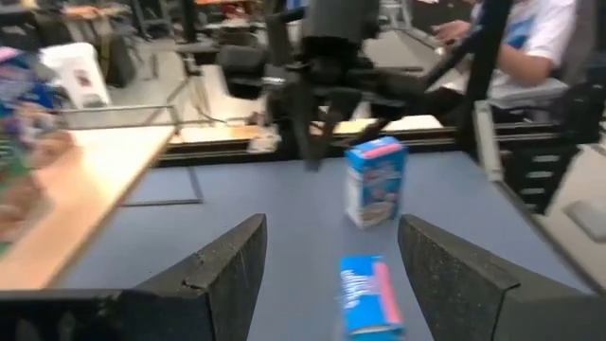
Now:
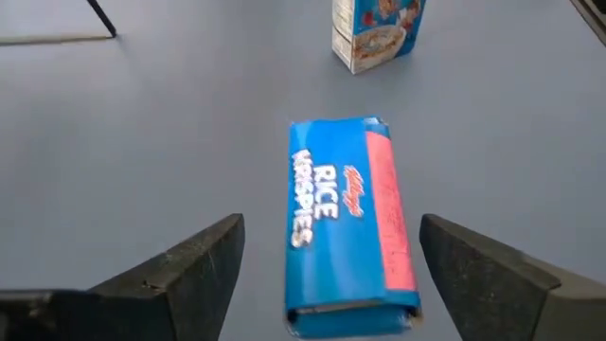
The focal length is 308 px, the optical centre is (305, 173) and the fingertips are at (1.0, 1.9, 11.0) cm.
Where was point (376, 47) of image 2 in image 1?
[374, 214]
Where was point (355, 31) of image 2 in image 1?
[361, 205]
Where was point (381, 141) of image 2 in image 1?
[382, 265]
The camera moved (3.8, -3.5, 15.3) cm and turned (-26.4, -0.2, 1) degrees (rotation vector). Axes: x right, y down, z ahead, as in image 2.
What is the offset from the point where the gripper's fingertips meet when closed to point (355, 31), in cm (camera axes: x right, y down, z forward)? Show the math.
Match in image 1: (361, 205)
Lens distortion: small
Corrected for the turn = (361, 205) rotated by (26.4, 0.2, -1) degrees = (365, 57)
Shift in y = 57 - 31 = 26 px
Pixels from centre = 57 - 173 = -116 px
Depth = (focal length × move down - pixels from centre × move ahead) / shift = (308 × (-3.5) - (-116) × 15.3) / 26 = (-1078 - (-1774.8)) / 26 = 696.8 / 26 = 26.8 cm
Right of the camera = (x - centre x) × depth / focal length = (355 - 305) × 26.8 / 308 = 4.4 cm
Down from the camera = (y - centre y) × depth / focal length = (31 - 173) × 26.8 / 308 = -12.4 cm
Offset = (right, down, depth) - fingertips = (4.4, -12.4, 26.8) - (1.0, 1.9, 11.0) = (3.4, -14.3, 15.8) cm
Is that point where the fingertips would close? no
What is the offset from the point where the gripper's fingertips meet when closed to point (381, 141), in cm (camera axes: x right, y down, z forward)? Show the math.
Match in image 1: (382, 265)
Lens distortion: small
Corrected for the turn = (382, 265) rotated by (26.4, 0.2, -1) degrees = (381, 119)
Shift in y = 119 - 141 = -22 px
Pixels from centre = 119 - 173 = -54 px
Depth = (focal length × move down - pixels from centre × move ahead) / shift = (308 × (-3.5) - (-54) × 15.3) / (-22) = (-1078 - (-826.2)) / (-22) = -251.8 / (-22) = 11.4 cm
Right of the camera = (x - centre x) × depth / focal length = (381 - 305) × 11.4 / 308 = 2.8 cm
Down from the camera = (y - centre y) × depth / focal length = (141 - 173) × 11.4 / 308 = -1.2 cm
Offset = (right, down, depth) - fingertips = (2.8, -1.2, 11.4) - (1.0, 1.9, 11.0) = (1.8, -3.1, 0.4) cm
Is that point where the fingertips would close? no
